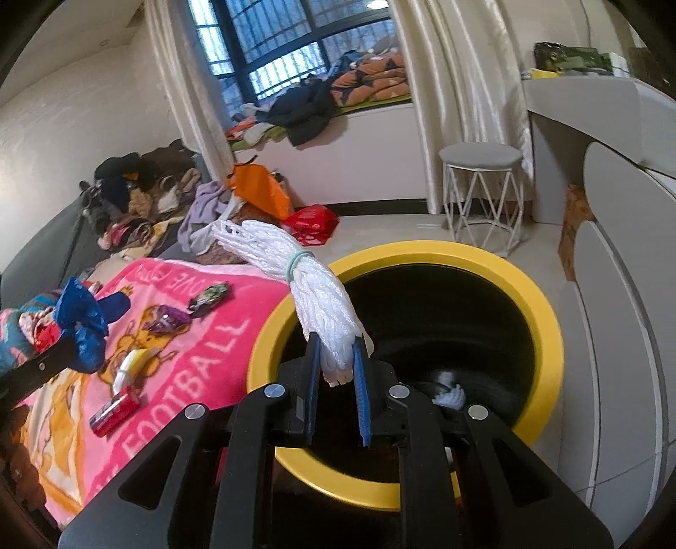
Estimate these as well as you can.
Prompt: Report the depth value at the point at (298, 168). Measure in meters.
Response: 1.577 meters

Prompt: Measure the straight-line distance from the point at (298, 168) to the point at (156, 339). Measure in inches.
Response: 58.4 inches

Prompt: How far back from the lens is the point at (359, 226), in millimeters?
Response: 1530 millimeters

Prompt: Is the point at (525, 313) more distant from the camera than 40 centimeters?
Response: no

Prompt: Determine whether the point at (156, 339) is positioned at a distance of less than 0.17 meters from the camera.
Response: no

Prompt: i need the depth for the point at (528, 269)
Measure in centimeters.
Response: 84.6 centimeters

